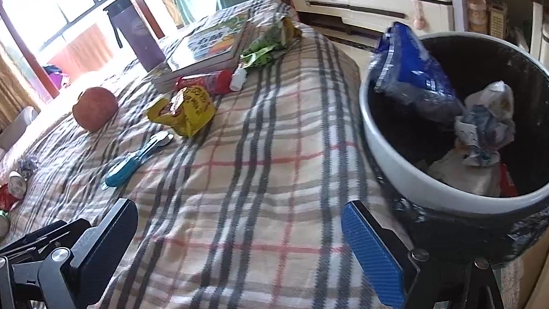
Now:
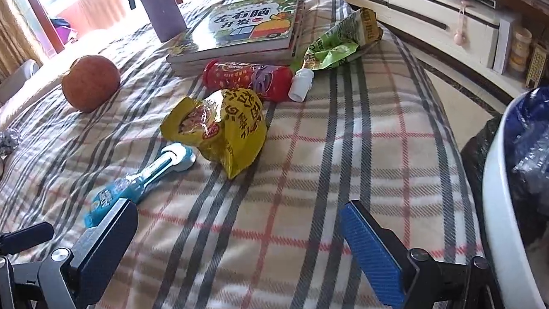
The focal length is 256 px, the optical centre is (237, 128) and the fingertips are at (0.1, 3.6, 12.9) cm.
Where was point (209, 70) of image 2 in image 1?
[179, 83]
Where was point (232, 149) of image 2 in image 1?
[190, 120]
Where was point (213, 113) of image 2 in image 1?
[177, 102]
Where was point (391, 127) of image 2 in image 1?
[291, 90]
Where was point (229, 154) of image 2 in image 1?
[188, 123]
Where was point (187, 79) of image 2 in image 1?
[167, 93]
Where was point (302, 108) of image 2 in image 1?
[239, 94]
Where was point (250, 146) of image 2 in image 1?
[203, 119]
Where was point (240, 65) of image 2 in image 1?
[199, 76]
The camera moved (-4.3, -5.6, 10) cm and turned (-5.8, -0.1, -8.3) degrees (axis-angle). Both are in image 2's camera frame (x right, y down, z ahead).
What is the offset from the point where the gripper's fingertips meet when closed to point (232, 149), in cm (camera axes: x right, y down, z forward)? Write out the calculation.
Same point in image 1: (190, 120)
Lens distortion: small
Without the rotation = (190, 120) rotated by (5.8, 0.1, 8.3) degrees = (194, 87)
Shift in y = 87 - 149 = -62 px
Pixels from centre = 87 - 128 = -41 px
Depth = (focal length * move down - pixels from centre * move ahead) / shift = (256 * (-5.6) - (-41) * 10) / (-62) = (-1433.6 - (-410)) / (-62) = -1023.6 / (-62) = 16.5 cm
Right of the camera = (x - centre x) * depth / focal length = (232 - 237) * 16.5 / 256 = -0.3 cm
Down from the camera = (y - centre y) * depth / focal length = (149 - 128) * 16.5 / 256 = 1.4 cm
Offset = (right, down, depth) - fingertips = (-0.3, 1.4, 16.5) - (0.1, 3.6, 12.9) = (-0.4, -2.2, 3.6) cm
Would the fingertips close on that exact spot? no
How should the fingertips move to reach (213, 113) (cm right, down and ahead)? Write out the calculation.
Same point in image 1: (177, 102)
Lens distortion: small
Without the rotation = (177, 102) rotated by (5.8, 0.1, 8.3) degrees = (183, 67)
Shift in y = 67 - 113 = -46 px
Pixels from centre = 67 - 128 = -61 px
Depth = (focal length * move down - pixels from centre * move ahead) / shift = (256 * (-5.6) - (-61) * 10) / (-46) = (-1433.6 - (-610)) / (-46) = -823.6 / (-46) = 17.9 cm
Right of the camera = (x - centre x) * depth / focal length = (213 - 237) * 17.9 / 256 = -1.7 cm
Down from the camera = (y - centre y) * depth / focal length = (113 - 128) * 17.9 / 256 = -1.0 cm
Offset = (right, down, depth) - fingertips = (-1.7, -1.0, 17.9) - (0.1, 3.6, 12.9) = (-1.8, -4.6, 5.0) cm
Would the fingertips close on that exact spot? no
